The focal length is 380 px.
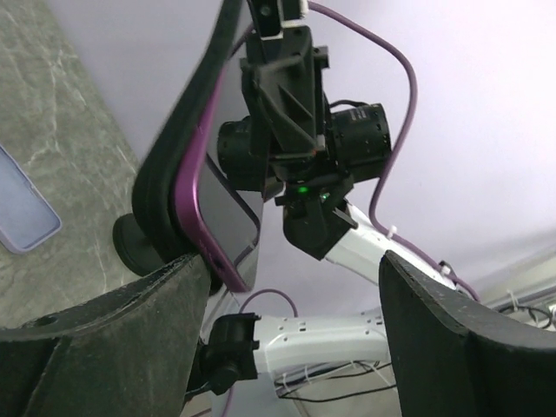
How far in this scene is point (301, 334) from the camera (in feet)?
1.602

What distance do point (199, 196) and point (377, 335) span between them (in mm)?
407

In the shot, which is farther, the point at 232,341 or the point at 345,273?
the point at 345,273

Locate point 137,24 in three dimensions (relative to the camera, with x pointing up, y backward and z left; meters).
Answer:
(0.341, -0.717, 0.259)

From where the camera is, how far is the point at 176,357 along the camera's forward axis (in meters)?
0.115

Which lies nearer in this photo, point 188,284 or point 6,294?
point 188,284

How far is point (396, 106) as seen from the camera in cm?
69.5

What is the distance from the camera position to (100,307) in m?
0.088

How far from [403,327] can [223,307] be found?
0.716m

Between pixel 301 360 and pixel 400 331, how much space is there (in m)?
0.413

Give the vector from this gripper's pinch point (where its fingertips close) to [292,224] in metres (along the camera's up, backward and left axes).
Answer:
(0.002, -0.224, -0.008)

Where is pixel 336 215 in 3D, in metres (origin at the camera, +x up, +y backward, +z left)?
(-0.007, -0.378, -0.060)

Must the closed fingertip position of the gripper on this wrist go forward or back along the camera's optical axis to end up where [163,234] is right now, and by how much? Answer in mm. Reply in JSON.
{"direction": "back", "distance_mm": 18}

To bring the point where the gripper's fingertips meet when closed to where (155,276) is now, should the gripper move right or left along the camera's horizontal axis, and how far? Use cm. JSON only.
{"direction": "left", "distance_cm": 4.2}

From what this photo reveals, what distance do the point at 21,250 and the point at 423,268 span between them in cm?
44.8

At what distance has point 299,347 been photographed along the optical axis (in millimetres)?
483

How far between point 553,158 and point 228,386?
2.439 feet

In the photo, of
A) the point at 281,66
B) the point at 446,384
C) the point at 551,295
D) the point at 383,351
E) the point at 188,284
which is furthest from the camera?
the point at 551,295

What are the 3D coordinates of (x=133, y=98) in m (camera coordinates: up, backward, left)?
(0.214, -0.754, 0.280)

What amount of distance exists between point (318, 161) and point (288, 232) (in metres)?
0.079

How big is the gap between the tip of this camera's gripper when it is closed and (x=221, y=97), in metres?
0.072

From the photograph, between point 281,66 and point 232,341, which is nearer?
point 281,66

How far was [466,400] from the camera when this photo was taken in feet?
0.206

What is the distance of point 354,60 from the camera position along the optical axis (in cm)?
67.7

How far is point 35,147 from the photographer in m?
0.526

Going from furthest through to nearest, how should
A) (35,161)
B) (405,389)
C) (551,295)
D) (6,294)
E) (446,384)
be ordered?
(551,295) > (35,161) > (6,294) > (405,389) > (446,384)

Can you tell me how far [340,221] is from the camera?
38.1cm
